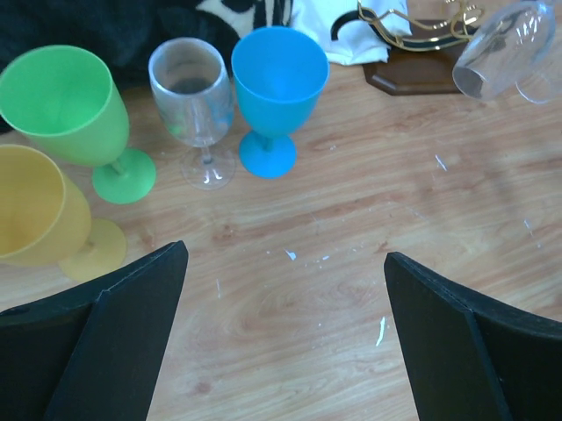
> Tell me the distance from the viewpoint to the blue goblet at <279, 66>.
13 in
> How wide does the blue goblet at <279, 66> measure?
3 in
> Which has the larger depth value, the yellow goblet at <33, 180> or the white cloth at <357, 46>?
The white cloth
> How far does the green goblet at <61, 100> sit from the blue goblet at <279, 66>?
8 in
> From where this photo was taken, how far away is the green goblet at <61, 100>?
12 in
